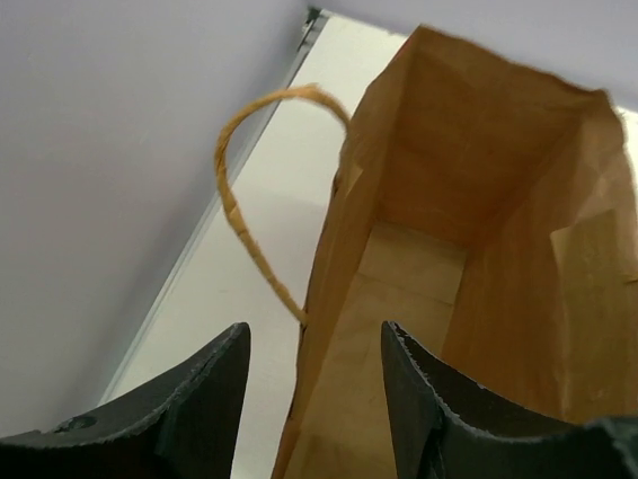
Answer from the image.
**Please tell me the depth of point 292,114 as seen from the camera. [inches] Tell me briefly.**
Point 292,114 has a depth from the camera of 21.4 inches.

**Using depth, how far is point 422,242 from point 62,405 in inches? Tell me briefly.**
The vector from point 422,242 to point 62,405 has a length of 14.8 inches.

**distance camera point 422,242
[inches] Tell me briefly.**
From the viewpoint of this photo, point 422,242 is 17.9 inches away.

**How far apart, point to point, are point 476,174 and point 91,183 in inches? Tell me briefly.**
The vector from point 476,174 to point 91,183 has a length of 12.0 inches.

**Need the closer of point 62,405 and point 476,174 to the camera. Tell me briefly.**
Comparing point 62,405 with point 476,174, the nearer to the camera is point 476,174.

